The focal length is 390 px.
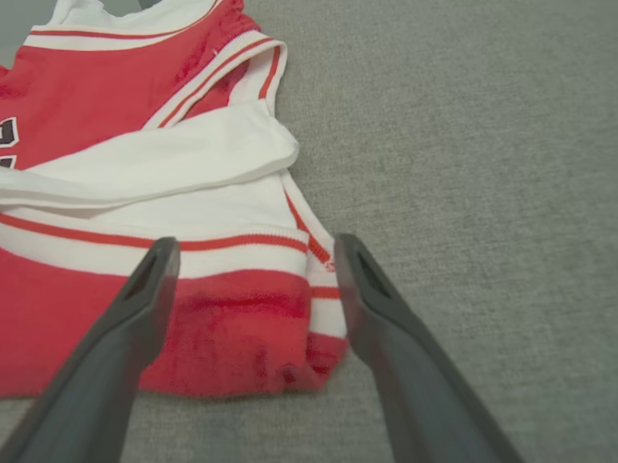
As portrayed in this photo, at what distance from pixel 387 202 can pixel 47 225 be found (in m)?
0.126

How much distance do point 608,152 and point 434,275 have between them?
0.080 meters

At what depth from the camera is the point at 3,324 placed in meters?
0.123

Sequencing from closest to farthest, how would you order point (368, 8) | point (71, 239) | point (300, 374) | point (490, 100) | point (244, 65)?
point (300, 374)
point (71, 239)
point (490, 100)
point (244, 65)
point (368, 8)

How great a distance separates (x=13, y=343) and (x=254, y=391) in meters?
0.084

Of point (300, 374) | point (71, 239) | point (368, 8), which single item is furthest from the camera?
point (368, 8)

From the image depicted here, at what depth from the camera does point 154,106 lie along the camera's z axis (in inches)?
7.46

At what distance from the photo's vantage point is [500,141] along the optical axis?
158mm

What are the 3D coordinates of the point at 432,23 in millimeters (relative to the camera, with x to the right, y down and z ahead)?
(65, -110, 216)

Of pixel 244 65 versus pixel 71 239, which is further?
pixel 244 65

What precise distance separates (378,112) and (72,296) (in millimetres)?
142

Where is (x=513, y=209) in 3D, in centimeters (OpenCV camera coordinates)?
(6.6, -0.7, 14.0)

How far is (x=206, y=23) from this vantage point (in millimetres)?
217

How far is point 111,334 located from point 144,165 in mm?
94

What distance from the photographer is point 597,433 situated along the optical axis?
10.5 centimetres

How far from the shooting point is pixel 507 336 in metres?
0.118

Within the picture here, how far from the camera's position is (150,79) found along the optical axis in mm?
205

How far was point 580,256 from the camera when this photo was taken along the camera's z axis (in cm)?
13.0

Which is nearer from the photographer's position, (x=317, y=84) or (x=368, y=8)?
(x=317, y=84)

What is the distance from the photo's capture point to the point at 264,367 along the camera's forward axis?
0.110 meters

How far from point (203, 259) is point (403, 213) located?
2.75 inches

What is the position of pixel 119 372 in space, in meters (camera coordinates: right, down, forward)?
(-0.034, 0.026, 0.067)

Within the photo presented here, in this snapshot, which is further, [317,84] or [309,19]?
[309,19]
